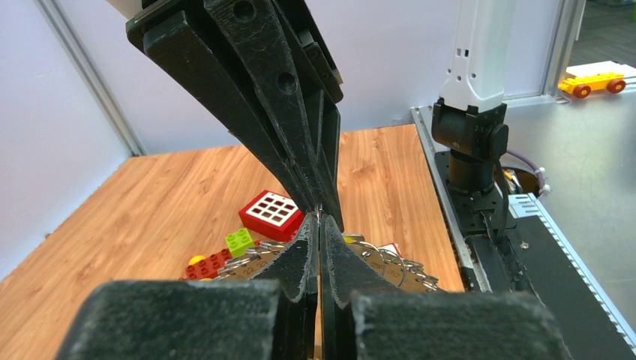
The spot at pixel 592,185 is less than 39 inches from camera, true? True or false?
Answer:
true
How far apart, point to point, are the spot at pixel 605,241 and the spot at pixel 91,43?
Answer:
It's about 39.4 inches.
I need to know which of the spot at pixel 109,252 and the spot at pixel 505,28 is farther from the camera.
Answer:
The spot at pixel 109,252, it's more distant.
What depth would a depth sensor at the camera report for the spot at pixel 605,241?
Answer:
15.2 inches.
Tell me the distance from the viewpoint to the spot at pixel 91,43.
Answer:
Its depth is about 28.3 inches.
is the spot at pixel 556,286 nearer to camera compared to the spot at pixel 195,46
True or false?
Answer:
false
